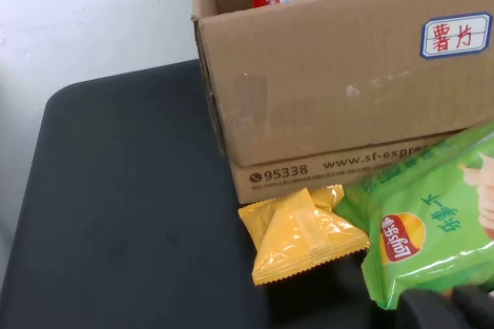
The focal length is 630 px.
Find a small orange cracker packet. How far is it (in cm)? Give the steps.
Location: (297, 234)
Edges: (291, 194), (313, 267)
Span in the image = √((313 - 291)² + (267 - 194)²) = 76 px
True span ≈ 4.9 cm
Depth = focal length · true span / span in the image = 630 · 4.9 / 76 = 40.6 cm
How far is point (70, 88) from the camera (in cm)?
62.0
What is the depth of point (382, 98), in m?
0.375
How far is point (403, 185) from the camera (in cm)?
36.5
